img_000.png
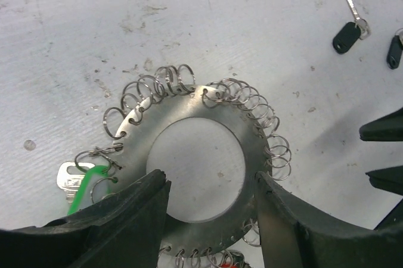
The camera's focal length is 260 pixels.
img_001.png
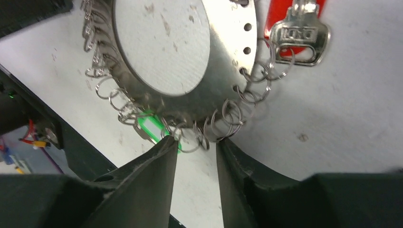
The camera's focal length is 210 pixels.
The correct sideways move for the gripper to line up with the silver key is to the right.
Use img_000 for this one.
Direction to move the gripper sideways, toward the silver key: right.
